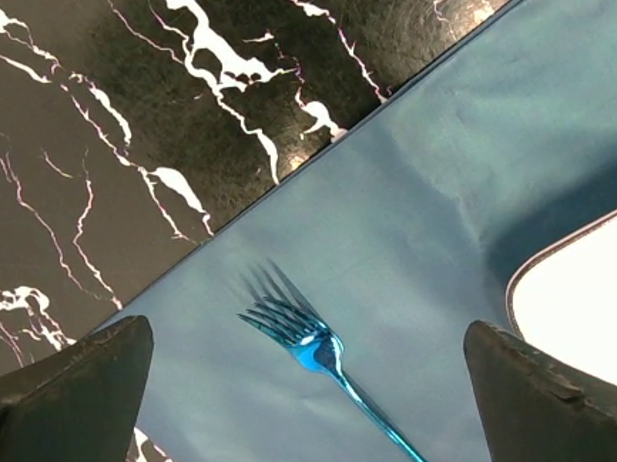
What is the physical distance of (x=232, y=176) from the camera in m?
0.24

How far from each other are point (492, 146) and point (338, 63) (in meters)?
0.07

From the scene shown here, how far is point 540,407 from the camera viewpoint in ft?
0.33

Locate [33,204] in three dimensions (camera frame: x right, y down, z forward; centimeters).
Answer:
(-12.7, -1.2, 25.8)

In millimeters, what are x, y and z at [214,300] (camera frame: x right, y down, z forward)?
(-45, 33, 264)

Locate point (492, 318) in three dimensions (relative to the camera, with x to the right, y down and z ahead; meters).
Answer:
(0.084, 0.040, 0.252)

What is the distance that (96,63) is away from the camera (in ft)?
0.76

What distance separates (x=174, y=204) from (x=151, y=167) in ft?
0.06

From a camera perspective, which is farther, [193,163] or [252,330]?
[252,330]

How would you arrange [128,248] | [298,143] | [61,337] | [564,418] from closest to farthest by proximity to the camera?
[564,418], [298,143], [128,248], [61,337]

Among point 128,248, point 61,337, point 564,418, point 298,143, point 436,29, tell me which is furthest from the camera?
point 61,337

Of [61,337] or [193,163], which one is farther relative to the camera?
[61,337]

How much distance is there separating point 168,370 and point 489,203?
17.6 centimetres

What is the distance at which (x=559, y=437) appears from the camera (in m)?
0.09

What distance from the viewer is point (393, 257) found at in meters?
0.25

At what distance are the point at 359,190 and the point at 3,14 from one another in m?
0.16

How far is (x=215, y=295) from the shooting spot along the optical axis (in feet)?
0.86

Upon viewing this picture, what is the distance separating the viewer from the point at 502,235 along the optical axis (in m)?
0.24

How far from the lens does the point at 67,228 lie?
0.26 m

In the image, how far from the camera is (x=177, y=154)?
243mm

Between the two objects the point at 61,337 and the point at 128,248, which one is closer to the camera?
the point at 128,248

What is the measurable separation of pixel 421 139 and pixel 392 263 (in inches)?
2.21

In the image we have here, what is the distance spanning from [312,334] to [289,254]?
0.04 metres
